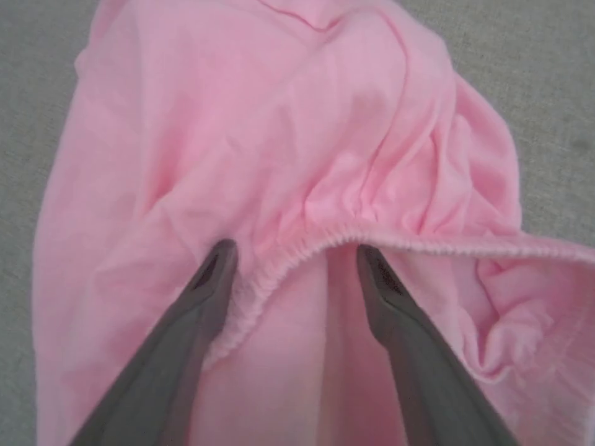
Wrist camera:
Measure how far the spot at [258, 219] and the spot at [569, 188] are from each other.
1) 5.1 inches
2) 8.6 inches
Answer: 1
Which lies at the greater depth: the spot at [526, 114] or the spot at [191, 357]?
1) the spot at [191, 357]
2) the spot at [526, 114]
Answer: 2
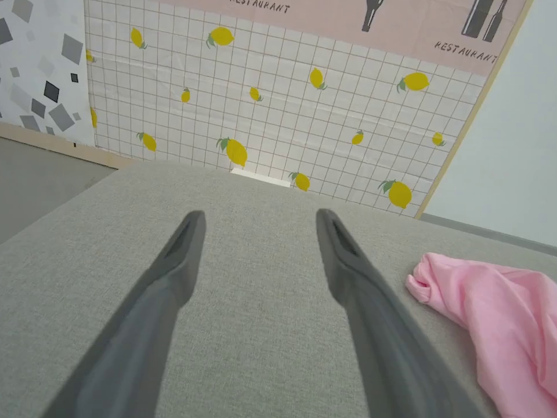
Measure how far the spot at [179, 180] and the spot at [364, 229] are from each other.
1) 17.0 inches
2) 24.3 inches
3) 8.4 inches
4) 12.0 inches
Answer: 4
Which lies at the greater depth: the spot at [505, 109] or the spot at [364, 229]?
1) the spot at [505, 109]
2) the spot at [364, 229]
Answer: 1
